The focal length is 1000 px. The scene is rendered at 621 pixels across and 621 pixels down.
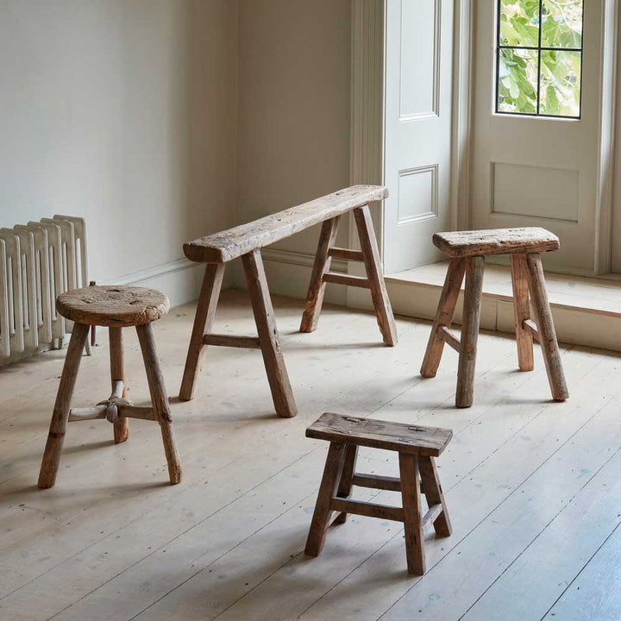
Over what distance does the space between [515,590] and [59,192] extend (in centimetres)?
285

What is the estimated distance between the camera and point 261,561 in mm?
2734

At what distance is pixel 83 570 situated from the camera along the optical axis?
2.68m

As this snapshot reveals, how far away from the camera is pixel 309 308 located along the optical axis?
4.79 m

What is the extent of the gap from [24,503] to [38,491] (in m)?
0.09

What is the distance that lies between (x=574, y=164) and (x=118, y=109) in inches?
90.5

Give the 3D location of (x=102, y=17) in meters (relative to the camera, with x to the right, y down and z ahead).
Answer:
(-0.95, -1.34, 4.55)

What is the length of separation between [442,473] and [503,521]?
0.36 metres

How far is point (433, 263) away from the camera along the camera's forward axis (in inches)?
214

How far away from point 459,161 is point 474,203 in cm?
26

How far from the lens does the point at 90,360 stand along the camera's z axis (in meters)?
4.38

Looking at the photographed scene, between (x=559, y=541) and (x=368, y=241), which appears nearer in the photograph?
(x=559, y=541)

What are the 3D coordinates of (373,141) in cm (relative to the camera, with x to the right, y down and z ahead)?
(31, -85, 498)

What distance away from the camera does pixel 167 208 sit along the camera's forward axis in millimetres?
5156

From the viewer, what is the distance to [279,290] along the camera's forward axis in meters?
5.55

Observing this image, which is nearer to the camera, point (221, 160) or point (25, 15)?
point (25, 15)

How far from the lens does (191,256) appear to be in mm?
3521

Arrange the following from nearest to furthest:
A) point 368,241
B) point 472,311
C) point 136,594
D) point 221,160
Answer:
1. point 136,594
2. point 472,311
3. point 368,241
4. point 221,160

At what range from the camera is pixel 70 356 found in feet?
10.3

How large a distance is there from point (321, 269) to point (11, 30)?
1.71 metres

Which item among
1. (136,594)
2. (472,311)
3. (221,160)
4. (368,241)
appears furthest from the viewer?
(221,160)

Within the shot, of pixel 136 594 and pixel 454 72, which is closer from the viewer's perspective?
pixel 136 594

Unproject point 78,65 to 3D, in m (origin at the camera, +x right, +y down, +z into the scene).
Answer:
(-1.04, -1.10, 4.49)
